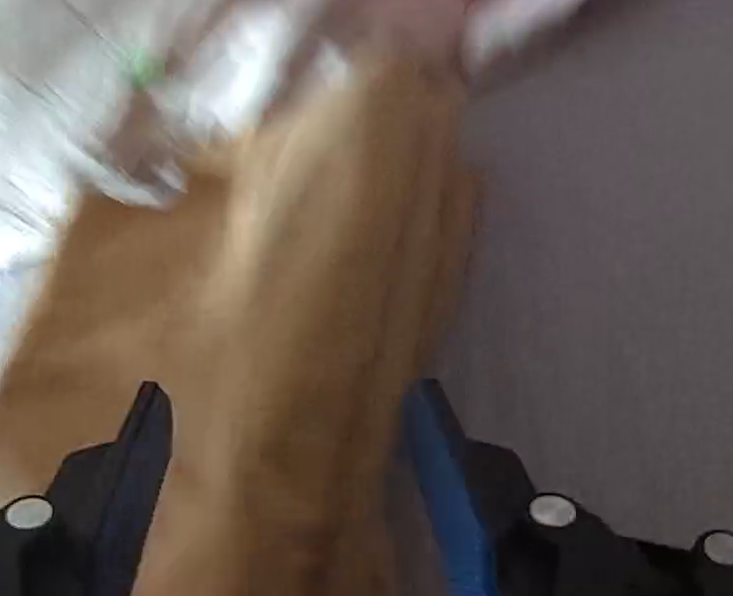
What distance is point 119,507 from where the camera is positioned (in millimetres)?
84

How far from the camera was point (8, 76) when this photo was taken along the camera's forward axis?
239mm

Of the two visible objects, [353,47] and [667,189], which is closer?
[667,189]

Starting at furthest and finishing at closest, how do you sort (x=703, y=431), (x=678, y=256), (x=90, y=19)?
1. (x=90, y=19)
2. (x=678, y=256)
3. (x=703, y=431)

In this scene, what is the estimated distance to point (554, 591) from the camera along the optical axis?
0.218ft

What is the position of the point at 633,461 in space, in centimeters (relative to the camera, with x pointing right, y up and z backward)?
(6.9, -4.2, -14.1)

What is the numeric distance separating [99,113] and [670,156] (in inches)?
9.46

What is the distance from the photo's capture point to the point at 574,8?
20.1 centimetres

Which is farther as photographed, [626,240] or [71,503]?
[626,240]

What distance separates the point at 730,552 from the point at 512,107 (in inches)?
7.32

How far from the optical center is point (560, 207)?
0.190m

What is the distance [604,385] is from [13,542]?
0.467 feet

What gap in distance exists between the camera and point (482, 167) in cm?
21.7

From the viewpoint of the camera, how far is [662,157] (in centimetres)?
17.5

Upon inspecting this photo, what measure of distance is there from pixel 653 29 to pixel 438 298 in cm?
13.5

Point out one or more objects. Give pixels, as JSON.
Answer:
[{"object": "garment", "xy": [283, 445]}]

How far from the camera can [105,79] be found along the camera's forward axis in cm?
24.1

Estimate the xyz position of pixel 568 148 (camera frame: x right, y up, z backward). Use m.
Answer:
(0.071, 0.050, -0.198)
